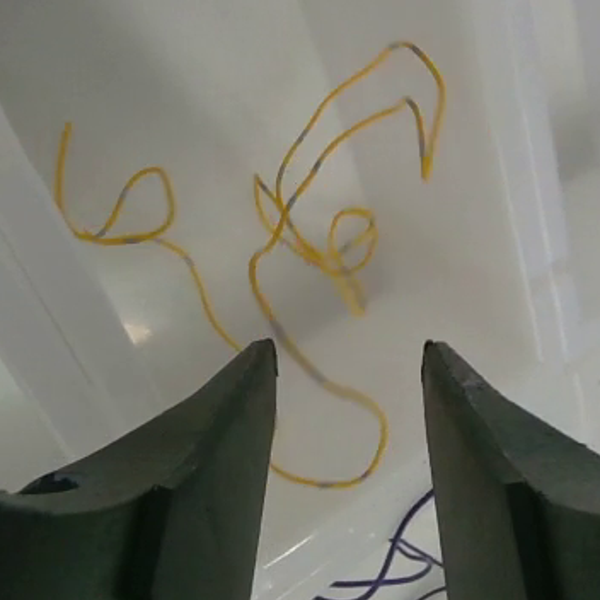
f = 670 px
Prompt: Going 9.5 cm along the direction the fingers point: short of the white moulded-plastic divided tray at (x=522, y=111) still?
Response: No.

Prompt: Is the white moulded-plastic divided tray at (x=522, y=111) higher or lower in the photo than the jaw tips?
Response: Higher.

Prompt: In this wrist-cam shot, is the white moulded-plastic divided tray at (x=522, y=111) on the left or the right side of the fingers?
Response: Right.

